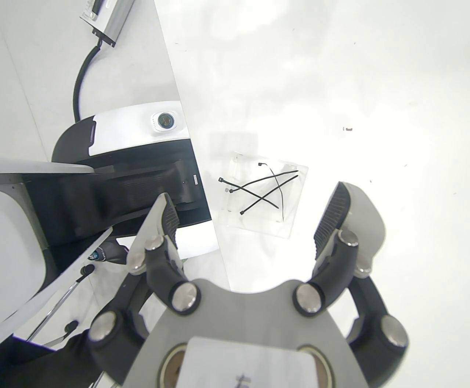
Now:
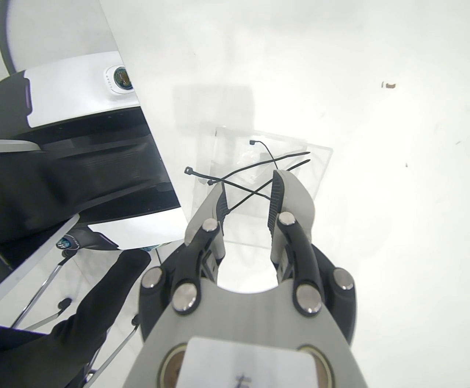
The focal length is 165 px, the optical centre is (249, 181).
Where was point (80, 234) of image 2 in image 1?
[108, 247]
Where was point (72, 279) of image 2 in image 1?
[84, 299]
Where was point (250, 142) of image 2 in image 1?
[258, 164]
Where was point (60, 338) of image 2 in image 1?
[73, 351]
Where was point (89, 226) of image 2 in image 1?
[117, 239]
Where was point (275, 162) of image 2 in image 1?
[275, 177]
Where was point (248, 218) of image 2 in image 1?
[256, 219]
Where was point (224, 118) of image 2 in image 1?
[241, 149]
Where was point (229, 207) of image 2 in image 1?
[243, 209]
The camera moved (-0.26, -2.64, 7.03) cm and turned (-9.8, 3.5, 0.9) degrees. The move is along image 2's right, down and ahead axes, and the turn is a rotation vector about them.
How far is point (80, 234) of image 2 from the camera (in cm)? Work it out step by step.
Match in image 1: (108, 247)
Lens distortion: small
Corrected for the turn = (108, 247) rotated by (9.8, -3.5, -0.9) degrees = (99, 221)
Shift in x = 99 − 80 = 19 px
Pixels from centre = 99 − 249 = -150 px
Depth = (focal length × move right − pixels from centre × move ahead) ÷ shift = (165 × (-0.26) − (-150) × 7.03) ÷ 19 = (-42.9 − (-1054.5)) ÷ 19 = 1011.6 ÷ 19 = 53.2 cm
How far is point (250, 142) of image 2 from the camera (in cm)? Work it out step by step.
Match in image 1: (258, 164)
Lens distortion: small
Corrected for the turn = (258, 164) rotated by (9.8, -3.5, -0.9) degrees = (248, 135)
Shift in y = 135 − 142 = -7 px, too small to triangulate
Estimated depth ≈ 15.2 cm
